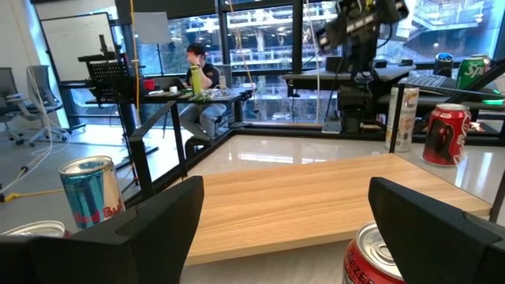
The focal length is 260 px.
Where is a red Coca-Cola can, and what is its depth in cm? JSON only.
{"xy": [451, 117], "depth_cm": 49.5}
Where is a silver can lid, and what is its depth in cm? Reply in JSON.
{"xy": [372, 247], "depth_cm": 16.2}
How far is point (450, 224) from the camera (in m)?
0.064
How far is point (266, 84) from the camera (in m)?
3.175
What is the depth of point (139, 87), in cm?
234.0
